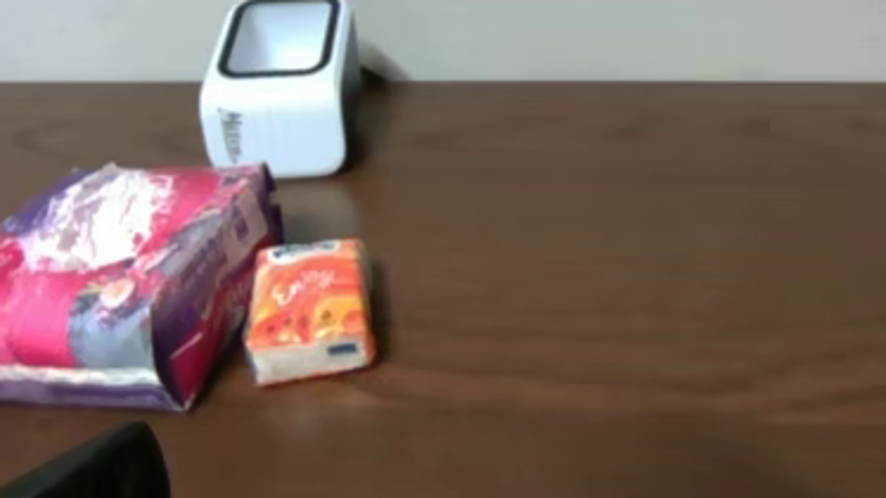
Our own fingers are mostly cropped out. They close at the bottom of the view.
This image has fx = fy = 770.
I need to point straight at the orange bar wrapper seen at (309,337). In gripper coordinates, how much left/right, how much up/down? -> Left 9.6cm and down 11.5cm
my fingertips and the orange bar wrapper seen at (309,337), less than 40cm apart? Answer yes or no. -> Yes
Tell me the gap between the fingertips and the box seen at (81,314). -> 27.0cm
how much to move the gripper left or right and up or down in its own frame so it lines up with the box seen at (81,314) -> Left 17.8cm and down 9.3cm
